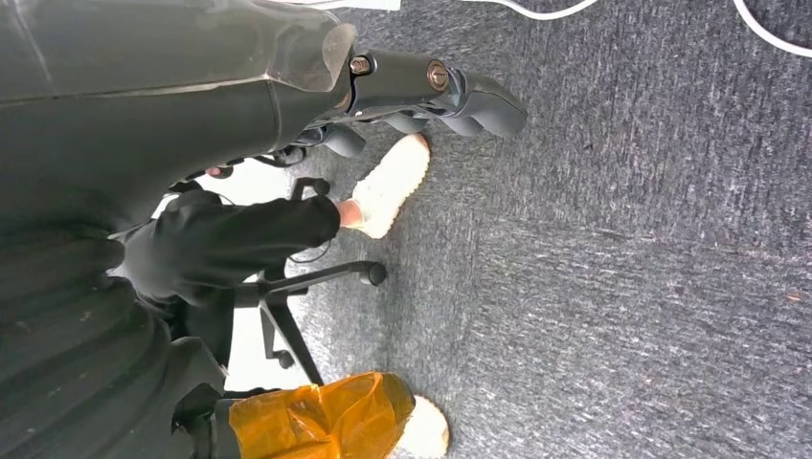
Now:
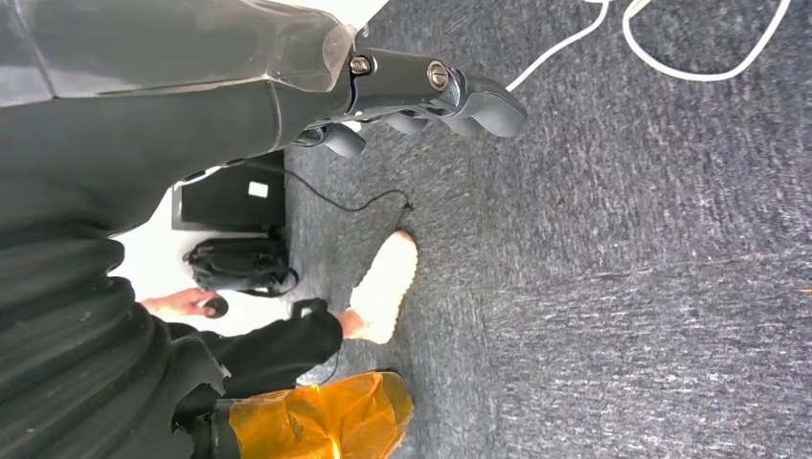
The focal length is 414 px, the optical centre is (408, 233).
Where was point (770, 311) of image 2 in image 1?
[751, 307]
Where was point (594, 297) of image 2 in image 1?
[589, 250]
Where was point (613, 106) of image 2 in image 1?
[680, 57]
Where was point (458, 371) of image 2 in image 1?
[441, 281]
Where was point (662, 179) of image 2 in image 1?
[701, 152]
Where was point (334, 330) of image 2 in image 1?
[332, 218]
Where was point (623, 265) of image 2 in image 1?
[629, 227]
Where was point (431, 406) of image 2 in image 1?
[408, 305]
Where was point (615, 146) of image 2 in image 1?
[665, 103]
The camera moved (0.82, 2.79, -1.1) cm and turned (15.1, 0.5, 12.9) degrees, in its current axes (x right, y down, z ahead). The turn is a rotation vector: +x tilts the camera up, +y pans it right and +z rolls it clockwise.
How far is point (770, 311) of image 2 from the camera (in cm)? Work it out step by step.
In image 1: (751, 307)
Lens distortion: small
With the camera's turn undone = (751, 307) rotated by (-15.1, -0.5, -12.9) degrees = (786, 340)
Parallax in y = 340 - 311 = 29 px
Pixels from centre = 340 - 233 = 107 px
Depth = (focal length * move down - pixels from centre * move ahead) / parallax = (414 * 2.79 - 107 * (-1.1)) / 29 = (1155.06 - (-117.7)) / 29 = 1272.76 / 29 = 43.9 cm
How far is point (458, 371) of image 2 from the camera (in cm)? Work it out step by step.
In image 1: (441, 281)
Lens distortion: small
With the camera's turn undone = (441, 281) rotated by (-15.1, -0.5, -12.9) degrees = (463, 388)
Parallax in y = 388 - 371 = 17 px
Pixels from centre = 388 - 233 = 155 px
Depth = (focal length * move down - pixels from centre * move ahead) / parallax = (414 * 2.79 - 155 * (-1.1)) / 17 = (1155.06 - (-170.5)) / 17 = 1325.56 / 17 = 78.0 cm
